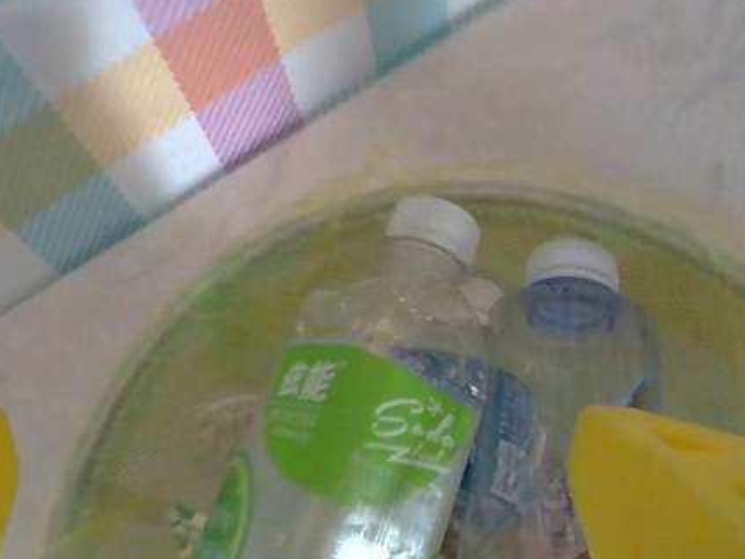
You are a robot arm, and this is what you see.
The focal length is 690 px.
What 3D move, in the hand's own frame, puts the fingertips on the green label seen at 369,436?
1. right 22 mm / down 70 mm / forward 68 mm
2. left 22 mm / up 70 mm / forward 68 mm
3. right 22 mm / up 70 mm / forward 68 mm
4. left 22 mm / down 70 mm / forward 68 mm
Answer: 1. right 22 mm / down 70 mm / forward 68 mm
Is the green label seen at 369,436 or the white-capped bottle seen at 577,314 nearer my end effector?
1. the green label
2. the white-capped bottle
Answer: 1. the green label
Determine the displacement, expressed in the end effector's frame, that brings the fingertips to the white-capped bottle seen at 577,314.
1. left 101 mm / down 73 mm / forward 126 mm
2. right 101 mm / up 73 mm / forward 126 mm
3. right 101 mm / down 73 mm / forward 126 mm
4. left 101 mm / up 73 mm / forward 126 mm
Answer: 3. right 101 mm / down 73 mm / forward 126 mm
